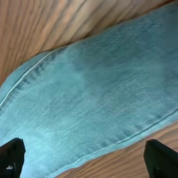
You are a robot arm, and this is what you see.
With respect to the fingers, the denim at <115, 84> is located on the right.
